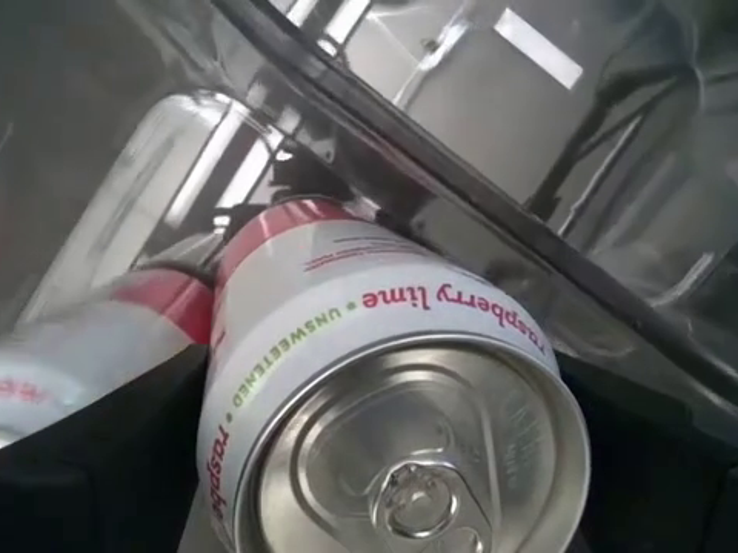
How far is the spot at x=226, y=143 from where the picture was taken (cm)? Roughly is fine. 19 cm
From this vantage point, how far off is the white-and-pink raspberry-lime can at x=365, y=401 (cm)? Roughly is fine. 7 cm
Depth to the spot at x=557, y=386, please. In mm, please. 77 mm
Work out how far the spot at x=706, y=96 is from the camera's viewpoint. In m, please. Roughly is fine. 0.21 m
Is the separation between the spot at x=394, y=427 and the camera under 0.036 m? No
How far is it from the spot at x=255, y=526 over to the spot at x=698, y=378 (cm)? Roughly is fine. 23 cm
